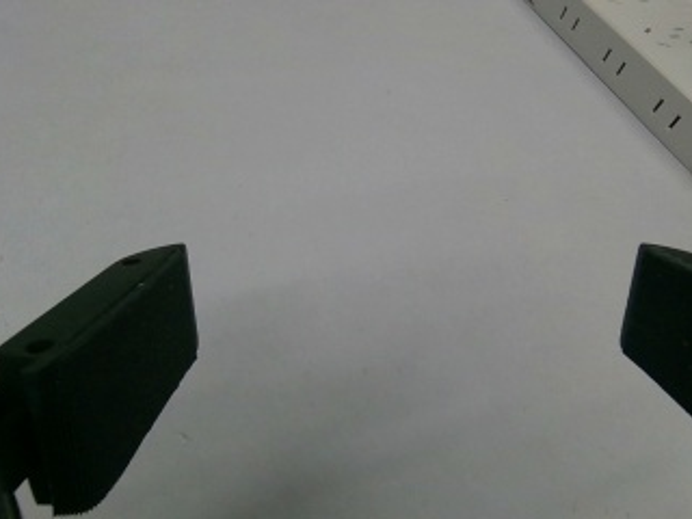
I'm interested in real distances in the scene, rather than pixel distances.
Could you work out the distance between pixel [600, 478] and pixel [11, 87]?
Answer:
roughly 0.253 m
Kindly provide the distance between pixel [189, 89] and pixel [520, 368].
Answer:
roughly 0.175 m
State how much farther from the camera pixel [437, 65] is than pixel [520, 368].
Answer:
roughly 0.094 m
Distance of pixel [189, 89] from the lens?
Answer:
roughly 0.207 m
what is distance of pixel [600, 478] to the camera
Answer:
roughly 0.130 m
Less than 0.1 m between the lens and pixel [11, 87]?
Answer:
no
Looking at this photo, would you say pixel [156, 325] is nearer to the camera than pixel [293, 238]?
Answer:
yes
